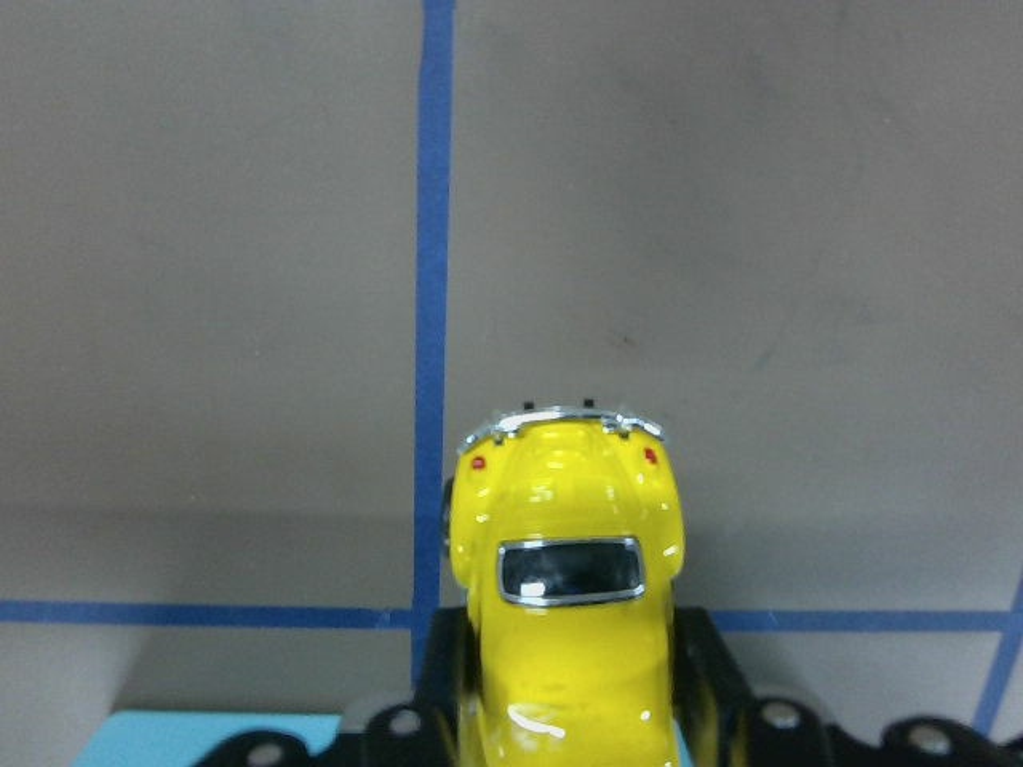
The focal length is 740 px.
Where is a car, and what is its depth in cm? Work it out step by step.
Position in the image: (563, 590)
Opposite edges: (462, 586), (672, 586)
Size in the image = 672 - 462 = 210 px
Actual size ≈ 4.2 cm
Depth = focal length * actual size / size in the image = 740 * 4.2 / 210 = 14.8 cm
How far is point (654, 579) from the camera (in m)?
0.144
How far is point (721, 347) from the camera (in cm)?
25.5
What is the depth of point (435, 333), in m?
0.248
